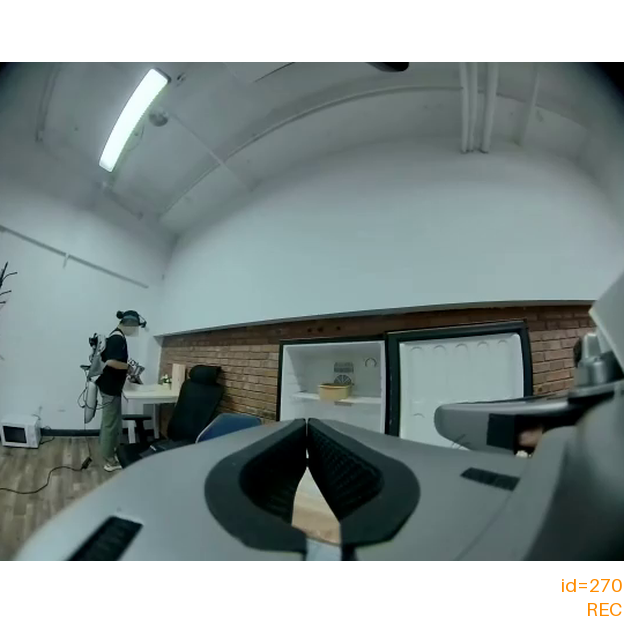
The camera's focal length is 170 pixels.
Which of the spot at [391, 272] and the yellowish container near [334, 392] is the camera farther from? spot at [391, 272]
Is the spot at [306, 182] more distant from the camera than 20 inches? Yep
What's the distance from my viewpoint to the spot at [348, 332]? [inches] 40.3
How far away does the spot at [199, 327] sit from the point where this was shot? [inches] 57.4
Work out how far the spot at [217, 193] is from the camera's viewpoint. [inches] 74.7
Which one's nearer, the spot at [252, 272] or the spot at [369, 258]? spot at [369, 258]
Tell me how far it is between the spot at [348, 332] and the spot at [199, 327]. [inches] 53.1
